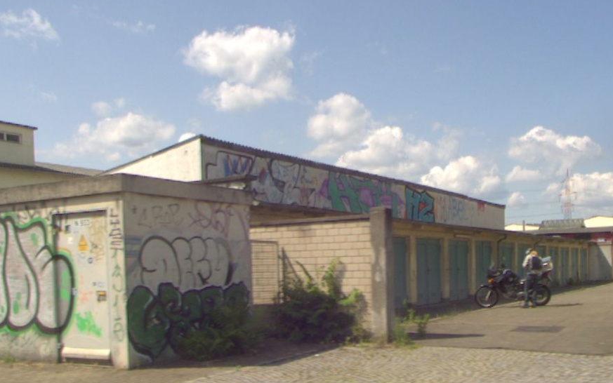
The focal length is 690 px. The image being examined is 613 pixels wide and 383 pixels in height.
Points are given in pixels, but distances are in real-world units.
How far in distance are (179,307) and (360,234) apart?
355 centimetres

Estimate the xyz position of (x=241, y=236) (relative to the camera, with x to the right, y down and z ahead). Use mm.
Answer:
(-1133, 757, 12099)

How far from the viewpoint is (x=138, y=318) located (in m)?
9.90

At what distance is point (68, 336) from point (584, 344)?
321 inches

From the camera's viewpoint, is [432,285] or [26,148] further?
[26,148]

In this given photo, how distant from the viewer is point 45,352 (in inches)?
415

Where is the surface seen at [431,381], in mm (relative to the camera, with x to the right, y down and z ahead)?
(1535, 2244, 8218)

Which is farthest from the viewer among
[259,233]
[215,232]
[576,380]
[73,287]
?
[259,233]

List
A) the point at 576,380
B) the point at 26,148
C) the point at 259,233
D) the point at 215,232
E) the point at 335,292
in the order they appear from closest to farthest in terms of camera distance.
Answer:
the point at 576,380
the point at 215,232
the point at 335,292
the point at 259,233
the point at 26,148

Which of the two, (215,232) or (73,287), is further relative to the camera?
(215,232)

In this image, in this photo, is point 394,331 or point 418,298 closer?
point 394,331

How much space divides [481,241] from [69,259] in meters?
18.8

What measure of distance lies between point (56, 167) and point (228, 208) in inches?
1487

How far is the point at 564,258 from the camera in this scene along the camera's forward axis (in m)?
37.9

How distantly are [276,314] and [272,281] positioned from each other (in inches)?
28.7

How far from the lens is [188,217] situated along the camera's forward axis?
11.0 meters

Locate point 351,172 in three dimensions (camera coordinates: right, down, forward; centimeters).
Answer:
(178, -68, 2753)

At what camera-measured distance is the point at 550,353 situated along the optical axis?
403 inches

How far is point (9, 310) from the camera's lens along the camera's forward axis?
11096 mm

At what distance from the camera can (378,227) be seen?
12106 mm

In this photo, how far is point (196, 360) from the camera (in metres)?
10.2

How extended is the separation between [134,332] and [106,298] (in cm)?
67

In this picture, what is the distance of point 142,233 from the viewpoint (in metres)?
10.1
